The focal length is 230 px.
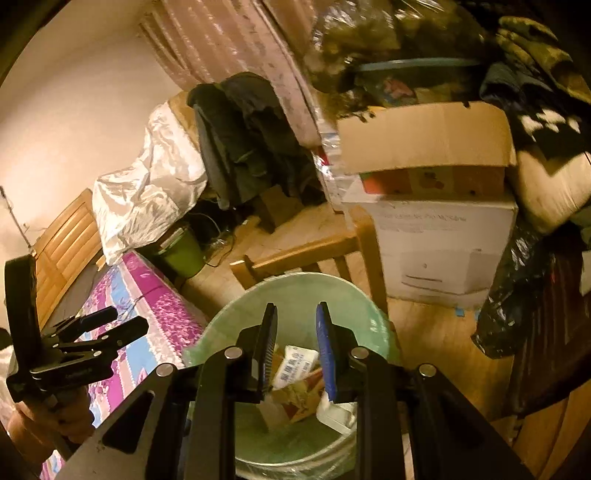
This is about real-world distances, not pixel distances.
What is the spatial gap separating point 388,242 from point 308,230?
78.7 centimetres

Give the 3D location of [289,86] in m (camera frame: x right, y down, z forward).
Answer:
(-0.027, -0.817, 0.908)

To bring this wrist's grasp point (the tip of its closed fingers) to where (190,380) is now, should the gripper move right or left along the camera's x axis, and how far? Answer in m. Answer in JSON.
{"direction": "left", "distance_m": 0.040}

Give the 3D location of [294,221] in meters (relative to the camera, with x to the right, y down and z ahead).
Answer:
(-0.002, -0.203, 1.519)

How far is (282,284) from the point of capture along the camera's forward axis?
1.038ft

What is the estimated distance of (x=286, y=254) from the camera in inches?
14.74

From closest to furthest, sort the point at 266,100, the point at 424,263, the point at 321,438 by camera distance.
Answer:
the point at 321,438, the point at 424,263, the point at 266,100

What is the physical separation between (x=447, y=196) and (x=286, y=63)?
97.6 cm

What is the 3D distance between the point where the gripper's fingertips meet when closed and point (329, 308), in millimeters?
197

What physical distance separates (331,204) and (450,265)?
2.958 ft

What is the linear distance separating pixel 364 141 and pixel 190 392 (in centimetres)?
49.3

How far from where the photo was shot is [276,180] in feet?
4.263

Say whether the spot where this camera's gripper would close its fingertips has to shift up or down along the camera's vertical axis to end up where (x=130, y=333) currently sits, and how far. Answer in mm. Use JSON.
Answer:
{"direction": "down", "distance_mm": 35}

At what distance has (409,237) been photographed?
56.8 centimetres

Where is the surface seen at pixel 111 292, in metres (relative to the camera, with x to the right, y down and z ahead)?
(-0.706, 0.158, 0.651)

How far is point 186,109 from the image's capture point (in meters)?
1.286

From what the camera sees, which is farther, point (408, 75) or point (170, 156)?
point (170, 156)

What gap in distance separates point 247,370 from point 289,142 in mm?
1199

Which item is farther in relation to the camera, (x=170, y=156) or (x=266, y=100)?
(x=170, y=156)

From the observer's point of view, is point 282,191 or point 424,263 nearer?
point 424,263

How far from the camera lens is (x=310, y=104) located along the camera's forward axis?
95.5 centimetres

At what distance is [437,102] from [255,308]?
0.504 meters

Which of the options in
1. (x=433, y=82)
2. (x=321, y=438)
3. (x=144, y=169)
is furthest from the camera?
(x=144, y=169)

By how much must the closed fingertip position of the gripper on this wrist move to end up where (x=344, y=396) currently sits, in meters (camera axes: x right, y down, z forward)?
(0.016, 0.013, -0.064)

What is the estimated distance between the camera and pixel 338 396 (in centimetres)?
6.5

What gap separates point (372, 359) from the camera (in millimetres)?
73

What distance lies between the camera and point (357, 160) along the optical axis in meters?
0.449
